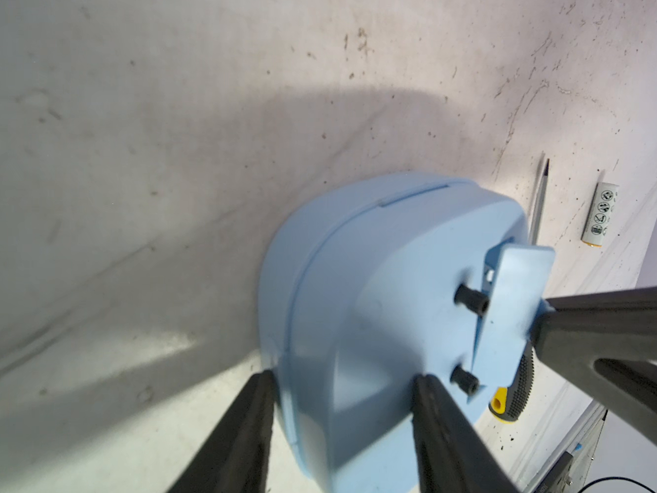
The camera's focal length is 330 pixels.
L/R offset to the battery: 20.6 centimetres to the right
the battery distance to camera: 26.4 centimetres
